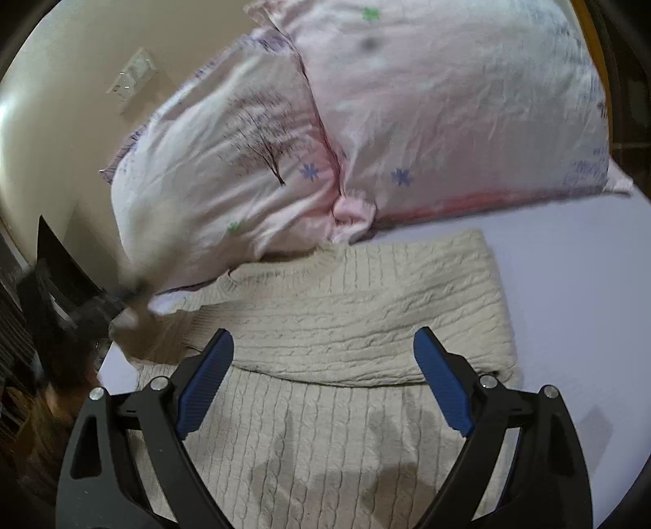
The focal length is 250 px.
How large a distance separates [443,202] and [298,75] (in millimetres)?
240

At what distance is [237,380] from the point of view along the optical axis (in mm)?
220

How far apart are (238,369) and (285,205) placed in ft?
0.65

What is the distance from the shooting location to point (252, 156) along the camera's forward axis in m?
0.29

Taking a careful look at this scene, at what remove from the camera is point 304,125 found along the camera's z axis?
28.0 cm

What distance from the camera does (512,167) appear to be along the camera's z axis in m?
0.21

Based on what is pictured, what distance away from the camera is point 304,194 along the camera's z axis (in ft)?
0.97

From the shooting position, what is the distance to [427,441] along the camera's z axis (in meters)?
0.13

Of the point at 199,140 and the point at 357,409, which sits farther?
the point at 199,140

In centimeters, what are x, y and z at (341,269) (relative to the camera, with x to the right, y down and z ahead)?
(1.8, 0.3, 27.1)

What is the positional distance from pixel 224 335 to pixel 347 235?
21.9cm

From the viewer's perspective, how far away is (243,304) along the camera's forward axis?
0.29 meters

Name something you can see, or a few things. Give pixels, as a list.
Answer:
- lavender bedsheet (570, 285)
- cream cable-knit sweater (366, 309)
- beige wall (61, 102)

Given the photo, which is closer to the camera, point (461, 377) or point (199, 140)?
point (461, 377)

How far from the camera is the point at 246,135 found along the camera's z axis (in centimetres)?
27.8

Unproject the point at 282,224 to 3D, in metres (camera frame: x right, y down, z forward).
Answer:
(-0.053, -0.051, 0.304)

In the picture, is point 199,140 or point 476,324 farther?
point 199,140

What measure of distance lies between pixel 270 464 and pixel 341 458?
61 mm
